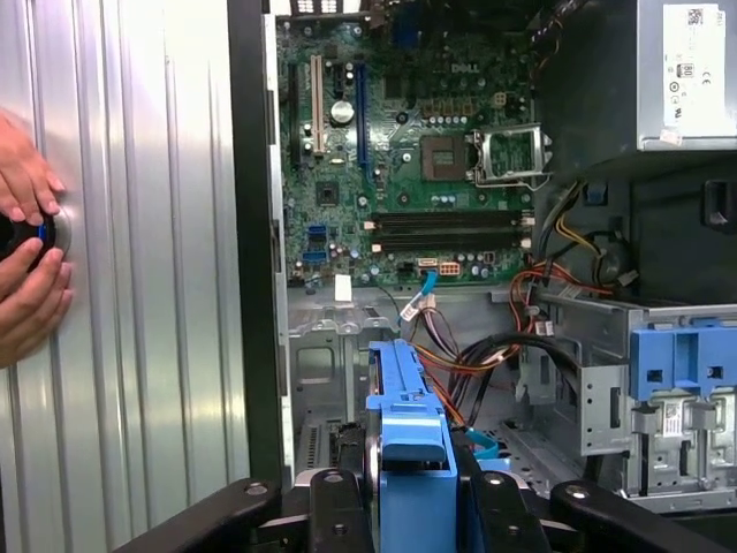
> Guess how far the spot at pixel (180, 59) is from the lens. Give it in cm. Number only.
42
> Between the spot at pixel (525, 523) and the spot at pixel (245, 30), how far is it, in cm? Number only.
28
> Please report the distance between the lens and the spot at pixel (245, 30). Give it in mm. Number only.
259
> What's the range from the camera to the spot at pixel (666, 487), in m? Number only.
0.31
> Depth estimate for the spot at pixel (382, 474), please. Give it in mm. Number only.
118
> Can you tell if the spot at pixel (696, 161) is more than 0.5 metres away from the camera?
no
